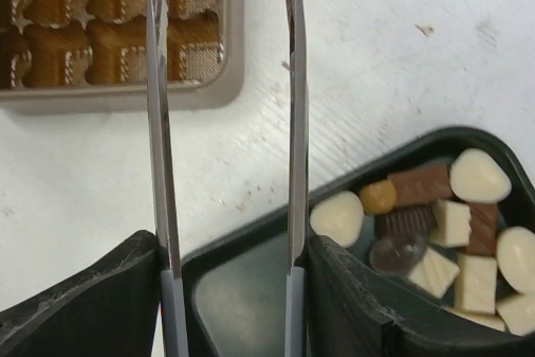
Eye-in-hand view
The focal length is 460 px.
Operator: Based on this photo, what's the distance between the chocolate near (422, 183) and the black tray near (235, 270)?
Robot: 5.3 inches
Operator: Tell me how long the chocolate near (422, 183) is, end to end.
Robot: 1.3 inches
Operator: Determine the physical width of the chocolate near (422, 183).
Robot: 0.8 inches
